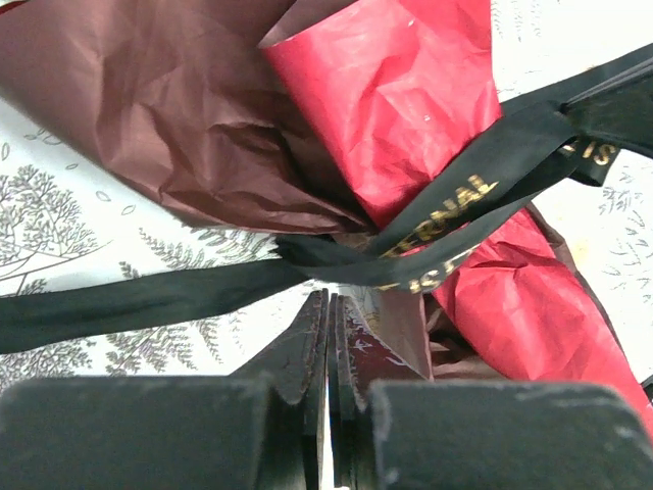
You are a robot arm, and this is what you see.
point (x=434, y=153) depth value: 167mm
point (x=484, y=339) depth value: 194mm
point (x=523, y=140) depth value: 174mm
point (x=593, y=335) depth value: 188mm
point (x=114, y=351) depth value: 199mm
